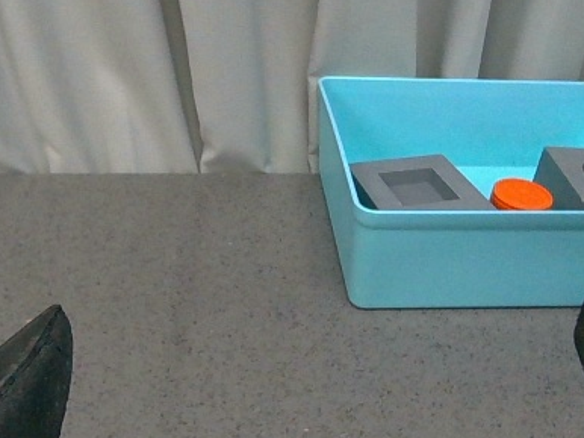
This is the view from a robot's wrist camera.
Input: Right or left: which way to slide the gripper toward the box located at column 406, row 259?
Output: Right.
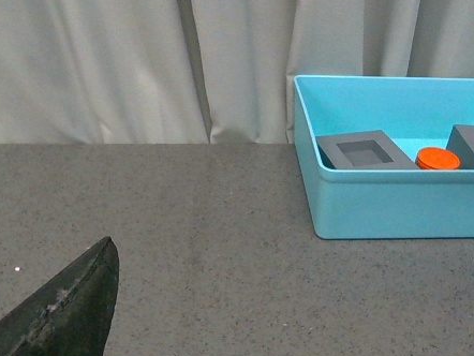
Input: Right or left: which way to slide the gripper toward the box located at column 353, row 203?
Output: Right.
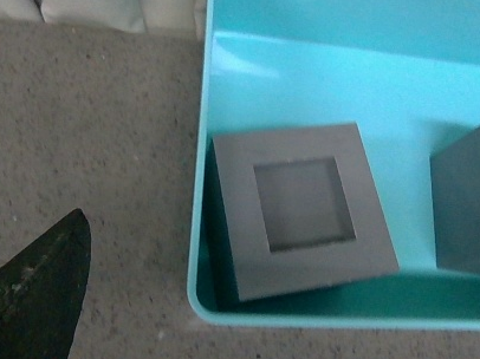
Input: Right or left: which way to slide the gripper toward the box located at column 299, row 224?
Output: Right.
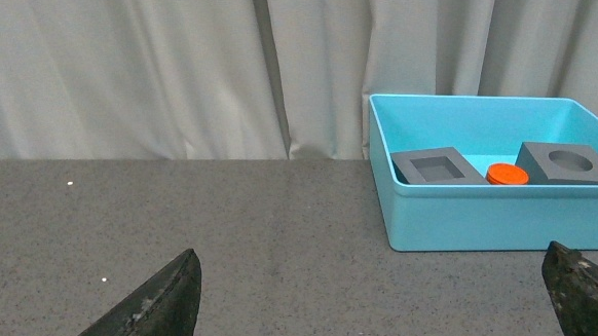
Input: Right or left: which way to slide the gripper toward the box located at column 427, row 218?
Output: Right.
